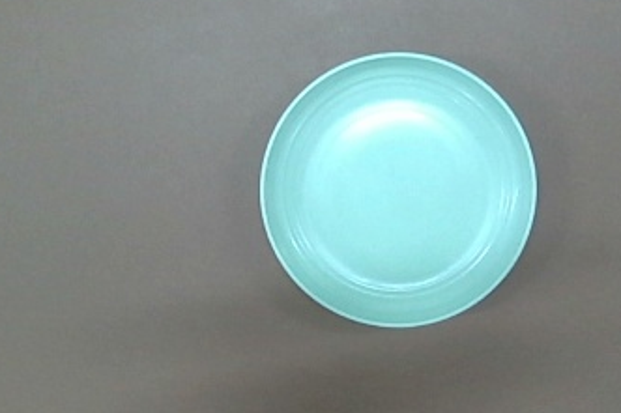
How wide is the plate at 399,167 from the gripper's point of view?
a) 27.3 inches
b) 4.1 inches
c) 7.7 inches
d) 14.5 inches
c

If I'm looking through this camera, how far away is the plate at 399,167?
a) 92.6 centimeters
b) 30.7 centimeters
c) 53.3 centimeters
c

